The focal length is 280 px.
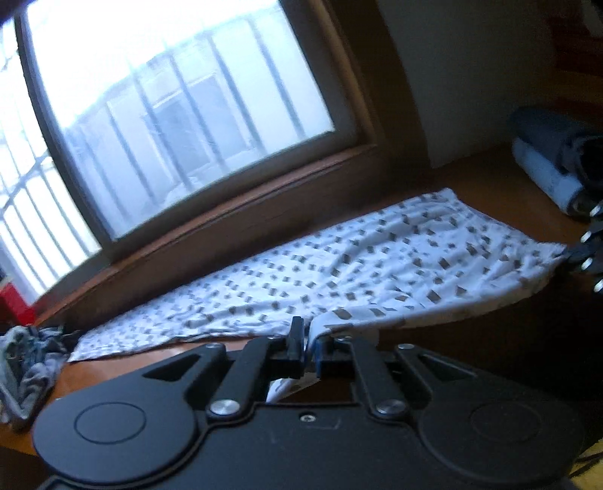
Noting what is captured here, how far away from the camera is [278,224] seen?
0.531 m

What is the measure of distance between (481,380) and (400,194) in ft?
1.556

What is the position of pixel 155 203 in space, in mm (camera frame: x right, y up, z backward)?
(-373, 125, -611)

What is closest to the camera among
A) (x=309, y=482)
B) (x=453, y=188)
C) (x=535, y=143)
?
(x=309, y=482)

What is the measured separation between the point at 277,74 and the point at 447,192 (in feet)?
1.393

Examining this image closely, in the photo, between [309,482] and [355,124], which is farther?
[355,124]

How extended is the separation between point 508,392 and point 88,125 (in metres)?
0.809

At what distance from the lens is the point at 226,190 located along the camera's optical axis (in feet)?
1.902

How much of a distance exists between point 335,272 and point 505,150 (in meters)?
0.492

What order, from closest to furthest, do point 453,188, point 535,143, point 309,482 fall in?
point 309,482 < point 535,143 < point 453,188

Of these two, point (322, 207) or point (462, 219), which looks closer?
point (462, 219)

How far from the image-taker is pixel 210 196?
0.580 metres

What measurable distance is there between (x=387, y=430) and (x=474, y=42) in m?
0.700

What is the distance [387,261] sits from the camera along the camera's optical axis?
1.121 feet

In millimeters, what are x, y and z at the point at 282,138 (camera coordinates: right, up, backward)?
(-55, 259, -589)

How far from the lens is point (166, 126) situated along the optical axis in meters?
0.533

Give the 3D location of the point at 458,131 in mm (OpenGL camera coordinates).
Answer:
(325, 263, -498)

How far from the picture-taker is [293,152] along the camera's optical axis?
0.568 meters

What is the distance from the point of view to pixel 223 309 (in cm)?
38.4

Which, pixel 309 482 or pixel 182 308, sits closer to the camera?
pixel 309 482

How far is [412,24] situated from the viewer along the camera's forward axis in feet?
1.259

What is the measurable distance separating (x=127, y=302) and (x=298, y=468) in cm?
64.9

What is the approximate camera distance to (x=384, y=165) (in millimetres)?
509
